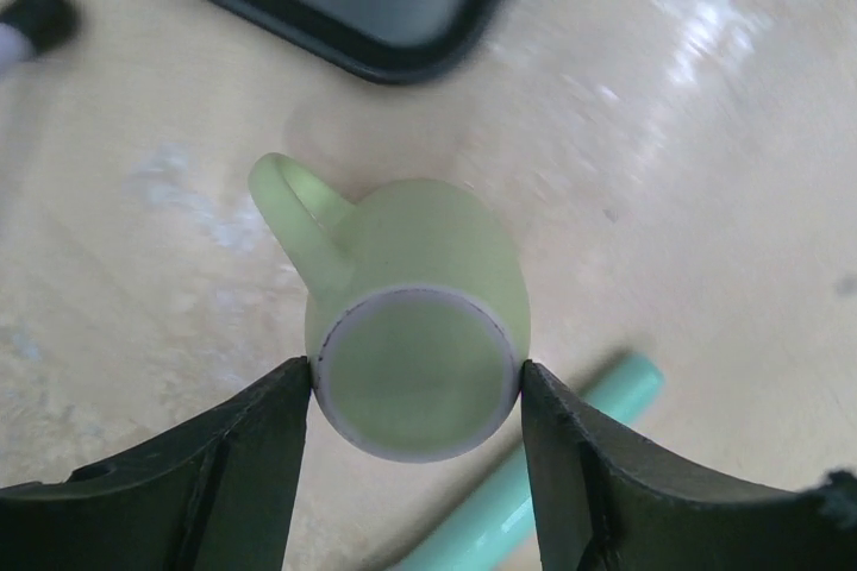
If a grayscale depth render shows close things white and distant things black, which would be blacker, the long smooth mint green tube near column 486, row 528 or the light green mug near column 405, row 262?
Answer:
The long smooth mint green tube
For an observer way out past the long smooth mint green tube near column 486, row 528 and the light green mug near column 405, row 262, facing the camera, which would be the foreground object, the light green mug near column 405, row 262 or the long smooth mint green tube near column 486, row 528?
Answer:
The long smooth mint green tube
